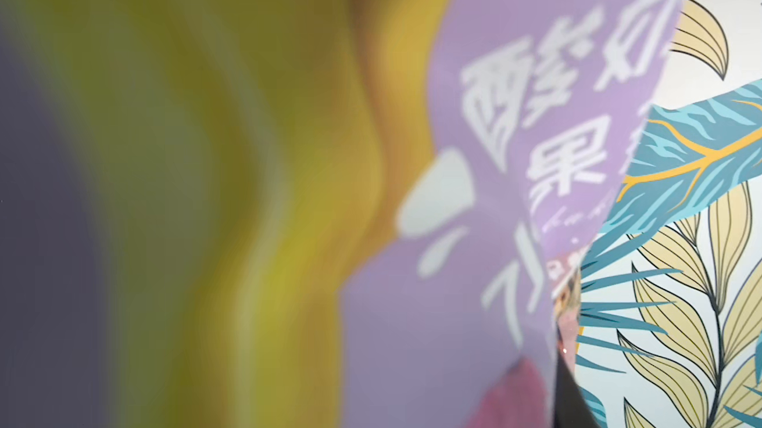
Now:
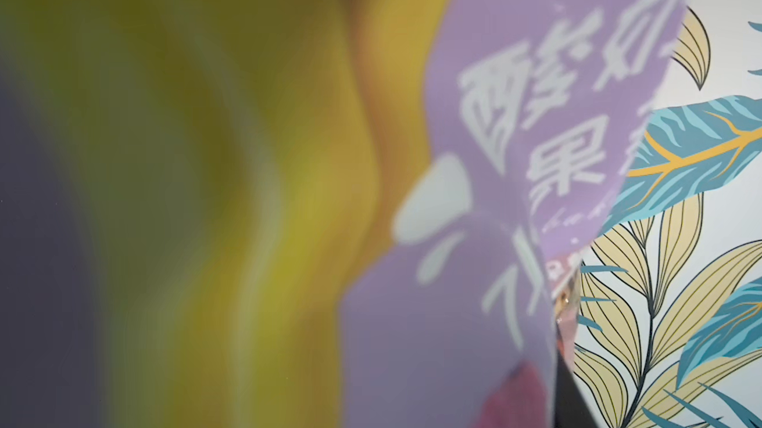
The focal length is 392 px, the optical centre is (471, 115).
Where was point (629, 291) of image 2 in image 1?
[688, 290]
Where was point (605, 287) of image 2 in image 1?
[662, 290]
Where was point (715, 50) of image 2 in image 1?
[731, 38]
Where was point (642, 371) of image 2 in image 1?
[717, 370]
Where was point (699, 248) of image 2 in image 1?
[754, 238]
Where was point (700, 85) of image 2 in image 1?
[722, 75]
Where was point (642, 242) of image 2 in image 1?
[692, 240]
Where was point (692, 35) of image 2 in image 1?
[703, 27]
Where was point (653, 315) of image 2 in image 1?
[717, 312]
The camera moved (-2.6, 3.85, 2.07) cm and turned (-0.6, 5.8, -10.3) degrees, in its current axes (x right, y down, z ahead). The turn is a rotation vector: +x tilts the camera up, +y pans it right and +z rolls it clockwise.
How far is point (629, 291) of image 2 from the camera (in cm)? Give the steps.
Match in image 1: (688, 290)
Lens distortion: small, but non-square pixels can throw off triangulation
Depth ~ 60.8 cm
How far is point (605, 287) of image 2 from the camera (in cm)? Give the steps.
Match in image 1: (662, 290)
Lens distortion: small, but non-square pixels can throw off triangulation
Depth ~ 61.3 cm
